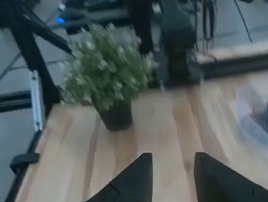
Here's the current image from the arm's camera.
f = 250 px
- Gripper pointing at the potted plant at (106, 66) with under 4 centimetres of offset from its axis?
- nope
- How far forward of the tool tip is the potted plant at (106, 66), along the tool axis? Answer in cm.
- 34.8 centimetres
